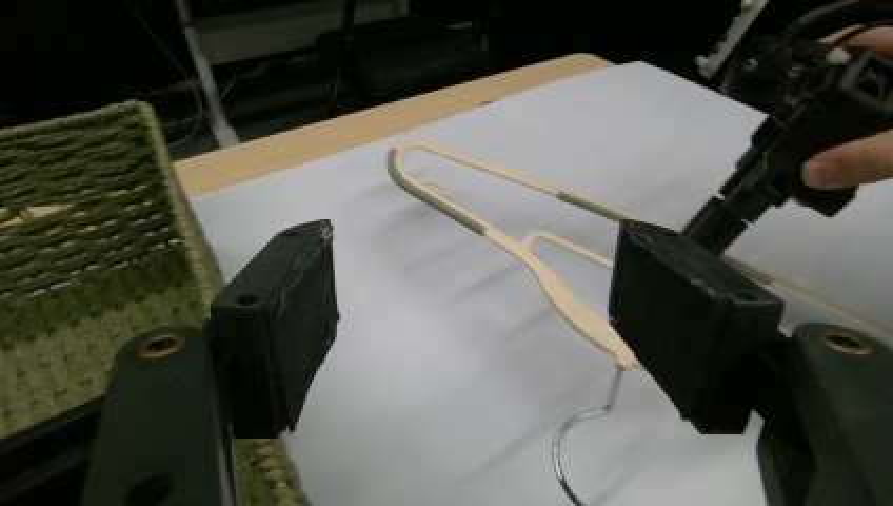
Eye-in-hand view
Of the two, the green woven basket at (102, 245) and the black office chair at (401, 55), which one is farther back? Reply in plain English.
Seen from the camera, of the green woven basket at (102, 245) and the black office chair at (401, 55) the further one is the black office chair.
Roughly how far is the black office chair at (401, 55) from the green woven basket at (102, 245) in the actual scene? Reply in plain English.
The distance from the black office chair at (401, 55) to the green woven basket at (102, 245) is 1.017m.
